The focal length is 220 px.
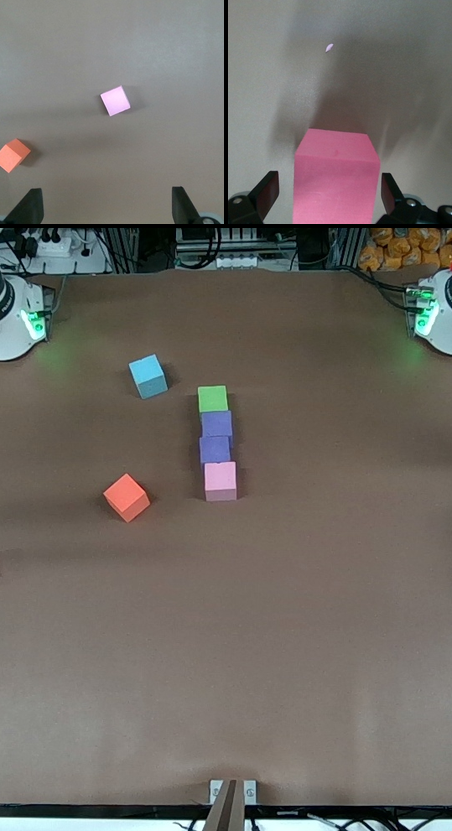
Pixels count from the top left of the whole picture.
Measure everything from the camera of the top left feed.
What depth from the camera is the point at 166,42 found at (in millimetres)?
602

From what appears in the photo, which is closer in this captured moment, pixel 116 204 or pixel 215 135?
pixel 215 135

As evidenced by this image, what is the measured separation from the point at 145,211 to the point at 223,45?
0.548m

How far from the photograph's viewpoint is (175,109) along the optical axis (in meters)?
0.629

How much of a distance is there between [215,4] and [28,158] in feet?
2.298

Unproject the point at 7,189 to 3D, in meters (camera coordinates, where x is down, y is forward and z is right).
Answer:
(0.248, 0.718, -0.334)

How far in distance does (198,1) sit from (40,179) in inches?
27.53

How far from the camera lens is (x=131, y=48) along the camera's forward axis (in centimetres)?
61.3

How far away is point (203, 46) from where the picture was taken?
59.4cm

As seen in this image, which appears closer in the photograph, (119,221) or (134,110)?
(134,110)

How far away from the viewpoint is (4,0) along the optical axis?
62.3 cm

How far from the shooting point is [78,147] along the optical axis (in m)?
0.673

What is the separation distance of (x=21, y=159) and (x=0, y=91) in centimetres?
21.1

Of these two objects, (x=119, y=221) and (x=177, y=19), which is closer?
(x=177, y=19)

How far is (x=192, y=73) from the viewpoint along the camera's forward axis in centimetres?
60.8

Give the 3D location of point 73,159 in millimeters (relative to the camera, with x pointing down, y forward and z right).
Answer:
(145, 681, -119)

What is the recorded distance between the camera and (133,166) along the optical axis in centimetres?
66.8
